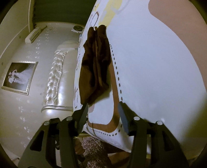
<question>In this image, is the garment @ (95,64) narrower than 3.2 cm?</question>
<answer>No.</answer>
